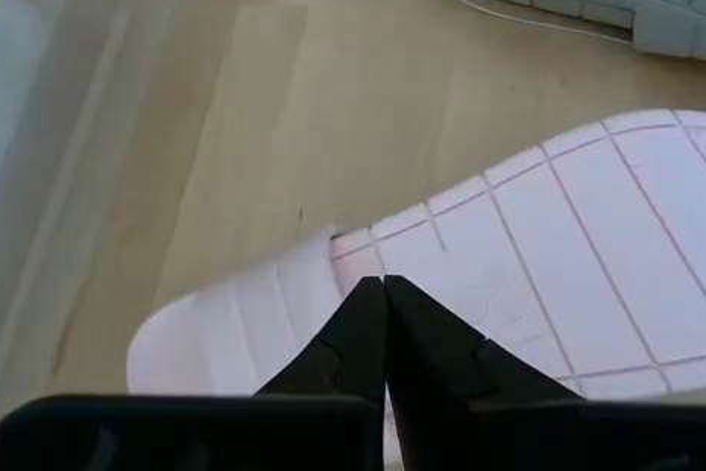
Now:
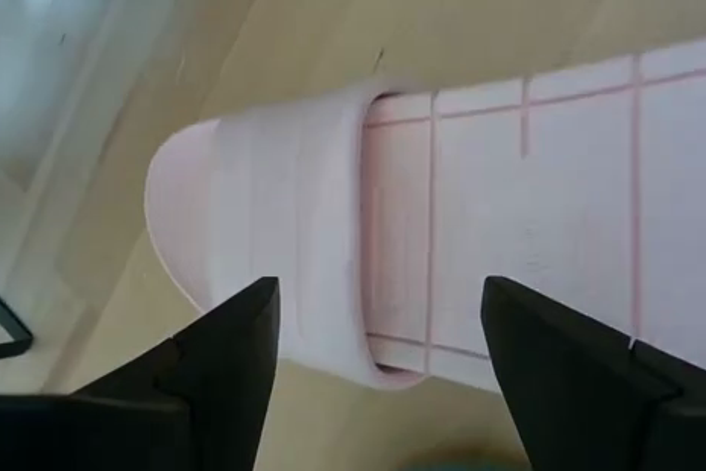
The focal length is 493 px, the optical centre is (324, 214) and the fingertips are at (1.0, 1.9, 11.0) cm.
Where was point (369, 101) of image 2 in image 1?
[329, 242]
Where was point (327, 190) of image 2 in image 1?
[321, 312]
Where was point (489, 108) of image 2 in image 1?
[409, 226]
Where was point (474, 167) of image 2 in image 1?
[414, 265]
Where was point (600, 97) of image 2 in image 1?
[473, 201]
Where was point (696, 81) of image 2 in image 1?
[520, 178]
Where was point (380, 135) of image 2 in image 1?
[344, 263]
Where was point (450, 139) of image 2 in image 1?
[390, 251]
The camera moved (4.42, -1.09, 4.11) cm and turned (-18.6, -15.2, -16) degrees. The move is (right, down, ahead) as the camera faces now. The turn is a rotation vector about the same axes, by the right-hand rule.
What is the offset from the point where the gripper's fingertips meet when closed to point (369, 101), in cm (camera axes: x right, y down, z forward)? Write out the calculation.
Match in image 1: (329, 242)
Lens distortion: small
With the camera's turn undone = (329, 242) rotated by (18.6, 15.2, 16) degrees = (480, 98)
Disparity in x = 480 - 369 = 111 px
Pixels from centre = 480 - 324 = 156 px
Depth = (focal length * move right - pixels from centre * move ahead) / disparity = (493 * 4.42 - 156 * 4.11) / 111 = (2179.06 - 641.16) / 111 = 1537.9 / 111 = 13.9 cm
Right of the camera = (x - centre x) * depth / focal length = (369 - 324) * 13.9 / 493 = 1.3 cm
Down from the camera = (y - centre y) * depth / focal length = (101 - 214) * 13.9 / 493 = -3.2 cm
From the fingertips = (right, down, depth) - fingertips = (1.3, -3.2, 13.9) - (1.0, 1.9, 11.0) = (0.3, -5.1, 2.9) cm
Between the fingers? no
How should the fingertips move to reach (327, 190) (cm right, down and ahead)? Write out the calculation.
Match in image 1: (321, 312)
Lens distortion: small
With the camera's turn undone = (321, 312) rotated by (18.6, 15.2, 16) degrees = (448, 166)
Disparity in x = 448 - 327 = 121 px
Pixels from centre = 448 - 324 = 124 px
Depth = (focal length * move right - pixels from centre * move ahead) / disparity = (493 * 4.42 - 124 * 4.11) / 121 = (2179.06 - 509.64) / 121 = 1669.42 / 121 = 13.8 cm
Right of the camera = (x - centre x) * depth / focal length = (327 - 324) * 13.8 / 493 = 0.1 cm
Down from the camera = (y - centre y) * depth / focal length = (190 - 214) * 13.8 / 493 = -0.7 cm
From the fingertips = (right, down, depth) - fingertips = (0.1, -0.7, 13.8) - (1.0, 1.9, 11.0) = (-0.9, -2.6, 2.8) cm
Between the fingers? no
